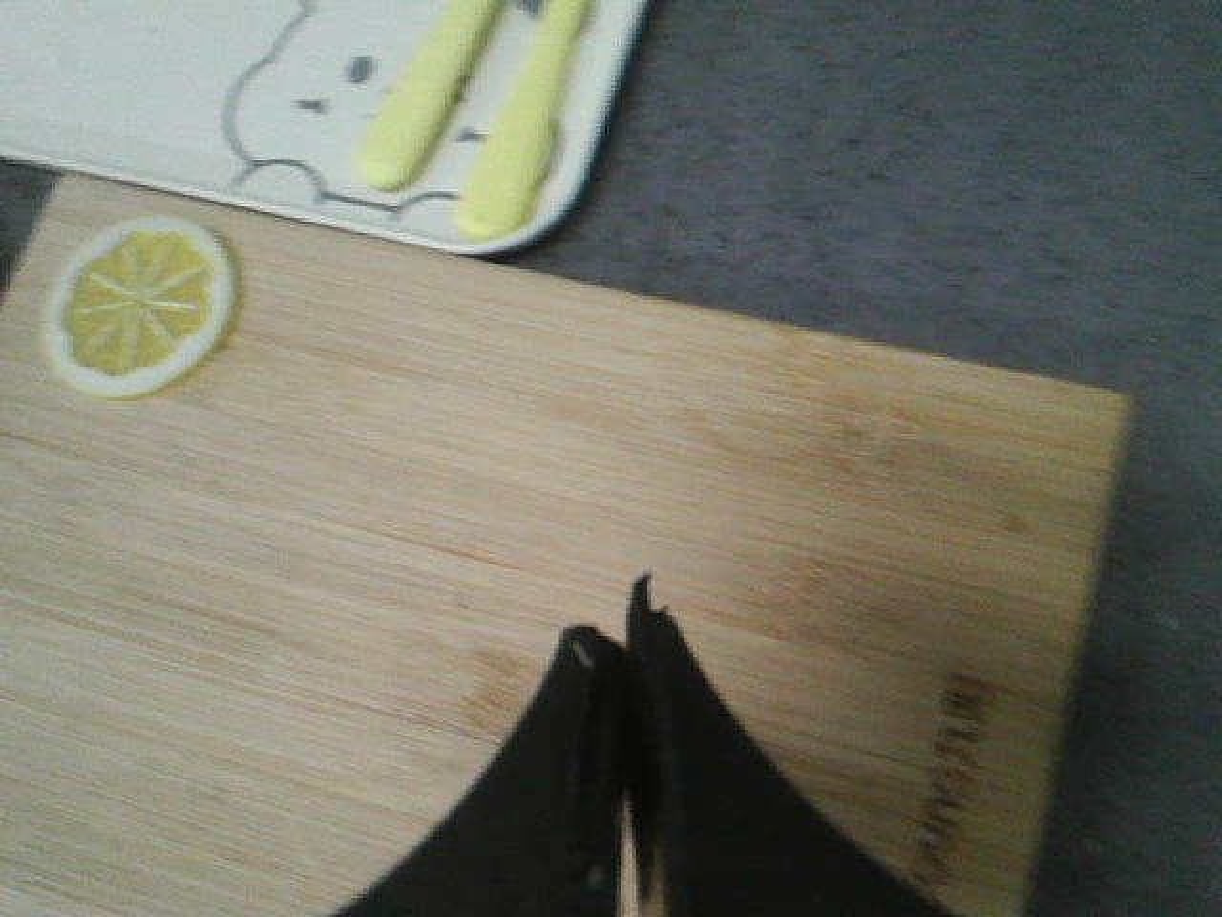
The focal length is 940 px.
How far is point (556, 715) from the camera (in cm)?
9.0
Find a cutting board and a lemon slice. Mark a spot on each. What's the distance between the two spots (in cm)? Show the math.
Cutting board: pixel (294, 574), depth ≈ 26.0 cm
Lemon slice: pixel (142, 297), depth ≈ 28.1 cm
Offset across the image ≈ 9.5 cm
Depth offset = 28.1 - 26.0 = 2.1 cm
Total distance = √(offset across the image² + depth offset²) = √(9.5² + 2.1²) = 9.7 cm
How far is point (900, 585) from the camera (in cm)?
24.4
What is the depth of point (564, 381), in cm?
26.6
